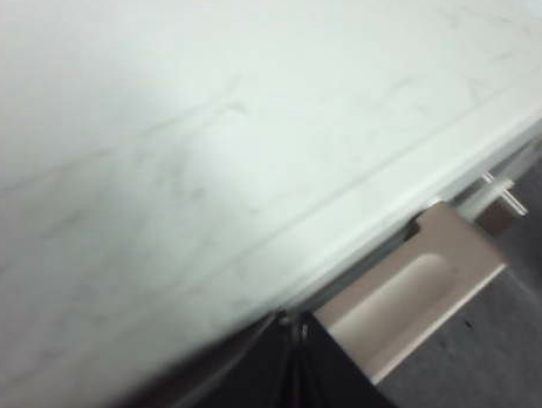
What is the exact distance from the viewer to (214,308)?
11.7 cm

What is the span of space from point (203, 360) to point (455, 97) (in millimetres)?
105

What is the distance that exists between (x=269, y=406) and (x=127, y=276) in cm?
5.0

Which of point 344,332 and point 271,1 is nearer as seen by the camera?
point 344,332

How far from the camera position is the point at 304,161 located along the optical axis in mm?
139

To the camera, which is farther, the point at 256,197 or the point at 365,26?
the point at 365,26

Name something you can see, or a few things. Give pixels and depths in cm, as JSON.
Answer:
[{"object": "handle", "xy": [417, 299], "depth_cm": 13.7}]

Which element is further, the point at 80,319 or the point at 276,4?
the point at 276,4

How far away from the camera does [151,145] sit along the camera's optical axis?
0.135 meters

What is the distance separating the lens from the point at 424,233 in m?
0.148

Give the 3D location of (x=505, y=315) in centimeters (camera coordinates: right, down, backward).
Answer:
(15.7, 7.5, -35.2)

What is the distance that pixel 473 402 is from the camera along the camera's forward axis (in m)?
0.319

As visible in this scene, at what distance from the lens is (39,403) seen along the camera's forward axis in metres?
0.104

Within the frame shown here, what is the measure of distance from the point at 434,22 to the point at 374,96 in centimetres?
4.2

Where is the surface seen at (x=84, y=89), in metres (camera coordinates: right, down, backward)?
(-0.048, -0.030, -0.140)

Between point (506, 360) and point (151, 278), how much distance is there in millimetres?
292

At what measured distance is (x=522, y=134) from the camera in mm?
166

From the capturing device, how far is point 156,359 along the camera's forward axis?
111 mm
